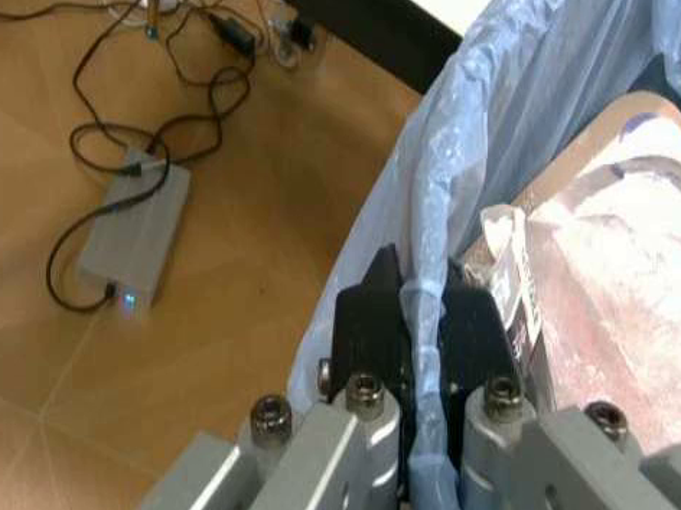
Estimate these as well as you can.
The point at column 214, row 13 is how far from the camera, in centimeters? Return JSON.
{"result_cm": 138.0}

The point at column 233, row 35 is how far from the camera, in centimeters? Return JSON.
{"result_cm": 135.0}

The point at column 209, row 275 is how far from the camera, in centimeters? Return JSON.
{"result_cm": 101.7}

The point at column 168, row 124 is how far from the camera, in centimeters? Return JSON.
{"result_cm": 115.4}

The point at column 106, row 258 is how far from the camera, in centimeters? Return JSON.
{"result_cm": 90.9}

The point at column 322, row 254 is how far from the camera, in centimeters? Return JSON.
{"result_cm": 114.6}

